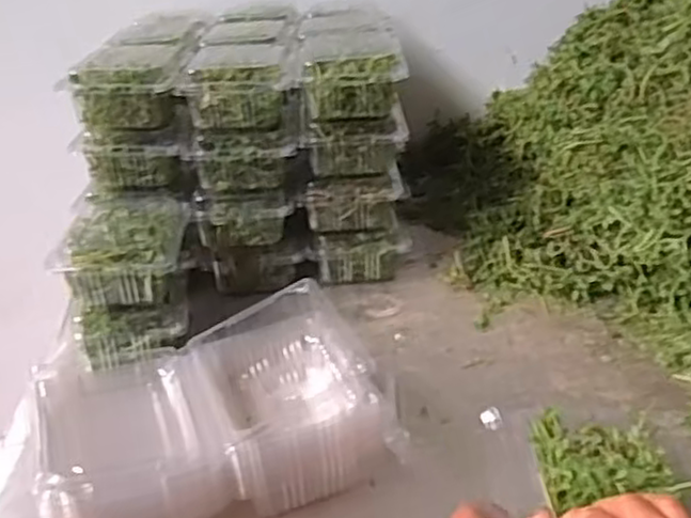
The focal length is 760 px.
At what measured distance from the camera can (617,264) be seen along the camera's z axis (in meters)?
0.805

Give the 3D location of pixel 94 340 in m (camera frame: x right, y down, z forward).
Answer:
(-0.227, 0.073, 0.685)

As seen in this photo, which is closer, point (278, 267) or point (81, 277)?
point (81, 277)

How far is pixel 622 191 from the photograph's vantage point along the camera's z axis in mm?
811

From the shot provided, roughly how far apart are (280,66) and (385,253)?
0.745ft

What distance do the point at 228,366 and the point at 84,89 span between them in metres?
0.316

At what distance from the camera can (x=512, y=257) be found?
2.802 feet

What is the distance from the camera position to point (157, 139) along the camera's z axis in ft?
2.471

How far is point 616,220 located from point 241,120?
398mm

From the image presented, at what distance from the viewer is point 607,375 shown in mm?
697

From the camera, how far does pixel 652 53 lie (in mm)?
870

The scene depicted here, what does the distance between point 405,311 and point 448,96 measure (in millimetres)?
513

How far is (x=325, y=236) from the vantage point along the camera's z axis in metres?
0.817

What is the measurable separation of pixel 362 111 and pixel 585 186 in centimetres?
27.8

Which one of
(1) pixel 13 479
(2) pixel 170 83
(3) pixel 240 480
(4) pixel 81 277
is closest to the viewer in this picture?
(3) pixel 240 480

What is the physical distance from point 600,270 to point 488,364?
196mm

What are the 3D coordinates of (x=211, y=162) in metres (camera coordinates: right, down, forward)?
(-0.133, -0.096, 0.751)

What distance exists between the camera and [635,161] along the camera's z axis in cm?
79.0

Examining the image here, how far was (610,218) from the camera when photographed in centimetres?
80.5

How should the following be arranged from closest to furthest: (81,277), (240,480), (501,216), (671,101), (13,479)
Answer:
1. (240,480)
2. (13,479)
3. (81,277)
4. (671,101)
5. (501,216)

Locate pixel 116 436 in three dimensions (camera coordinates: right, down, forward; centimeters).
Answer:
(-17.1, 13.2, 56.9)

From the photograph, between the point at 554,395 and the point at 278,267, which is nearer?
the point at 554,395
